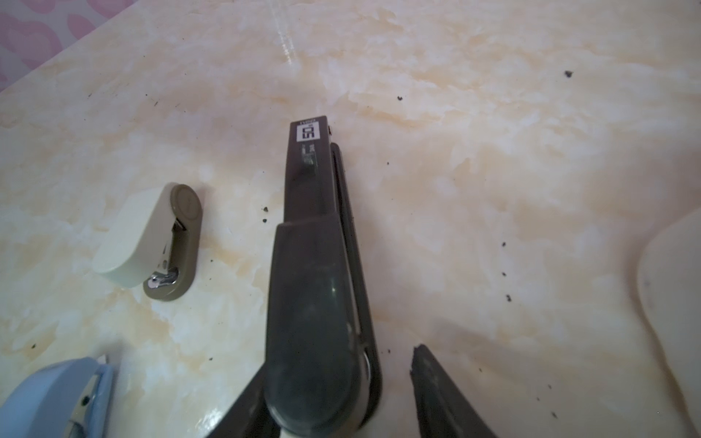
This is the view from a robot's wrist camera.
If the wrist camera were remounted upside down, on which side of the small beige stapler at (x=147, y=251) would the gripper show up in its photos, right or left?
left
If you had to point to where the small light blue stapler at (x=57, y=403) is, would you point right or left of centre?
left
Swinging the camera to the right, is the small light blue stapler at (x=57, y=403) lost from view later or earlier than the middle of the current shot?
earlier
